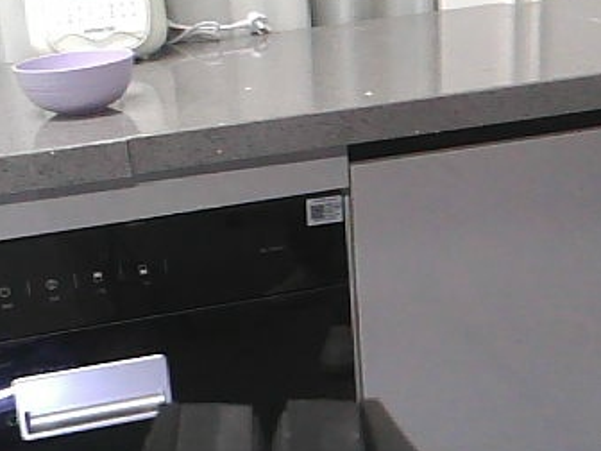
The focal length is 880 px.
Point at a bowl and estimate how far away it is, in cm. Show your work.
Location: (72, 81)
Endpoints: (21, 87), (128, 79)
Size in pixels = sqrt((128 - 21)^2 + (87 - 79)^2) = 107 px
True size: about 11.6 cm
Distance = focal length * true size / size in pixels = 880 * 11.6 / 107 = 95.4 cm
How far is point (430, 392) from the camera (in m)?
1.05
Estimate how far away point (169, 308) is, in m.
0.96
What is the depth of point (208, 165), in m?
0.91
